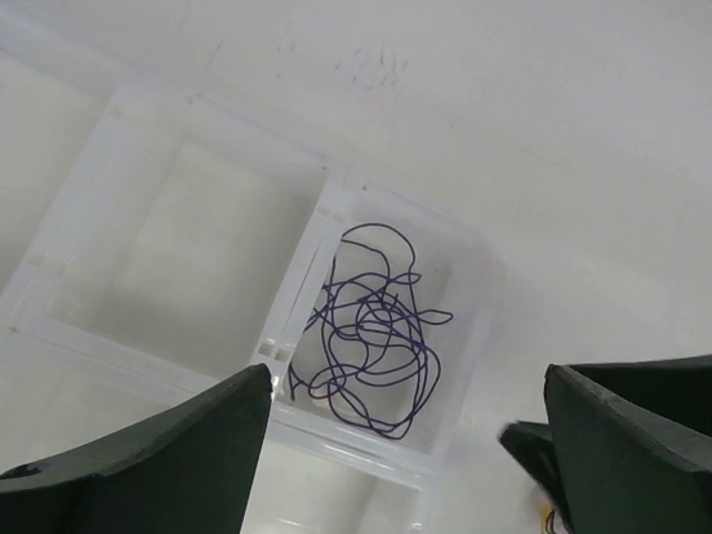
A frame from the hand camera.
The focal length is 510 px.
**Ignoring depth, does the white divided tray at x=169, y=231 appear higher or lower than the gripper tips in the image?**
Higher.

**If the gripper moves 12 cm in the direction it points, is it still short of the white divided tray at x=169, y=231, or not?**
Yep.

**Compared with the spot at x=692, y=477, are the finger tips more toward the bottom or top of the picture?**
Top.

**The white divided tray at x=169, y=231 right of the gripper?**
Nope.

